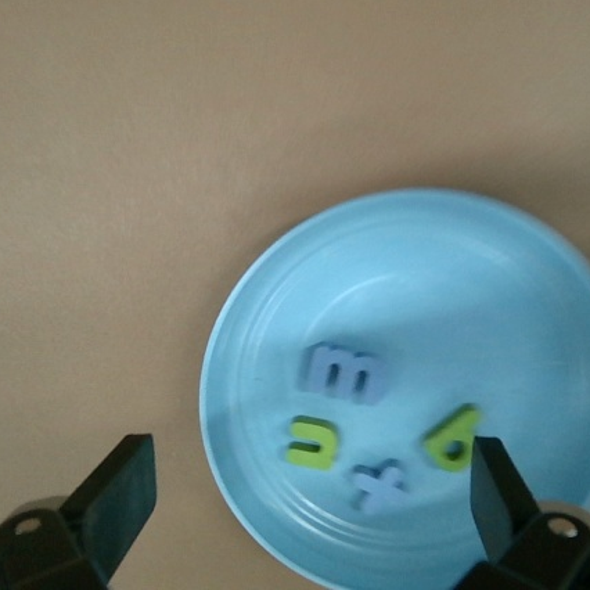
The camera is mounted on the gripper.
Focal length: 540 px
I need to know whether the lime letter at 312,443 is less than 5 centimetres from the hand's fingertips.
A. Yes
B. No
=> B
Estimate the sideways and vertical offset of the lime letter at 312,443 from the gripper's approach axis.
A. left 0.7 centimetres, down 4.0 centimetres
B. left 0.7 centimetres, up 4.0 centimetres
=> A
